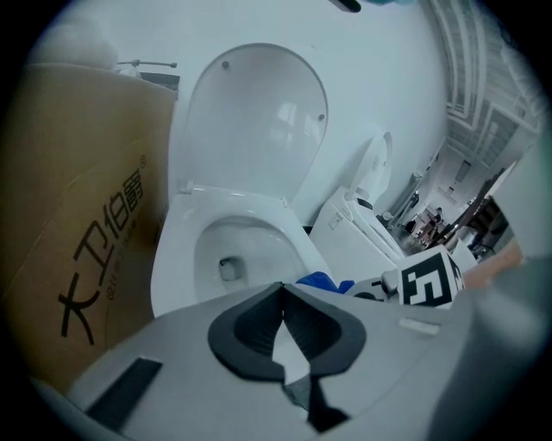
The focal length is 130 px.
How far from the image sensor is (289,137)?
32.1cm

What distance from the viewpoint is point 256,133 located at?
0.288 m

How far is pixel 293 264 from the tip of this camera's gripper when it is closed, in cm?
27.2

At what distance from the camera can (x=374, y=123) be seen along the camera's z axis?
63.1 cm

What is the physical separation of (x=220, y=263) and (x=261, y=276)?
192 mm

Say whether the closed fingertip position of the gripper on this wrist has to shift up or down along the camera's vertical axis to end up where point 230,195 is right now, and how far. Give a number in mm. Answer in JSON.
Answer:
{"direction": "up", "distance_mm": 119}

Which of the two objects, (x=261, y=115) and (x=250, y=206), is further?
(x=250, y=206)

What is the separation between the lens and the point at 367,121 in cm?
60.8

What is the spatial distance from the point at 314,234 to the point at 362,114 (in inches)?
34.54

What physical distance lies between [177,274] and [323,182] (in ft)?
2.872

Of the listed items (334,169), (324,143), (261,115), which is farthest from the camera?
(334,169)

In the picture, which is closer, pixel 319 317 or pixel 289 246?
pixel 319 317

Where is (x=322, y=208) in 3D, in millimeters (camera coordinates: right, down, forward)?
(326, -79, 937)

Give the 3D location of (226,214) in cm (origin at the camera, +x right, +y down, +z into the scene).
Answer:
(-12.8, -1.2, 30.9)

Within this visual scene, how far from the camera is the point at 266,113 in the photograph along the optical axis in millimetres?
263

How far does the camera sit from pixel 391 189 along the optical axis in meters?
1.339

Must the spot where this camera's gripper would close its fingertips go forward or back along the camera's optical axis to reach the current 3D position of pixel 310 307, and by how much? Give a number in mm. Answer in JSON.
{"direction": "back", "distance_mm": 42}

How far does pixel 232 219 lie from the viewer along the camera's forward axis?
1.150 feet

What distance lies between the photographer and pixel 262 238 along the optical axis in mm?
450

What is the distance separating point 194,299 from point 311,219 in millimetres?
986

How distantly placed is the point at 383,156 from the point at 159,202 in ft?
4.488

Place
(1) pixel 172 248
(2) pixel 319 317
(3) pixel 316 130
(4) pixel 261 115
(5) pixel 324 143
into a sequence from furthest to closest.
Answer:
1. (5) pixel 324 143
2. (3) pixel 316 130
3. (4) pixel 261 115
4. (1) pixel 172 248
5. (2) pixel 319 317

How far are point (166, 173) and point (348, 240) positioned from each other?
38.40 inches

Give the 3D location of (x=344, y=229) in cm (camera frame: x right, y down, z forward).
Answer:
(40.4, 6.1, 74.1)

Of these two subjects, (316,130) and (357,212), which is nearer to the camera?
(316,130)

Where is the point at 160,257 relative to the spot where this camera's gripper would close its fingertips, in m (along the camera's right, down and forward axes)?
(-0.194, 0.006, 0.051)

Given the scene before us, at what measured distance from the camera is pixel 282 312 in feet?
0.321
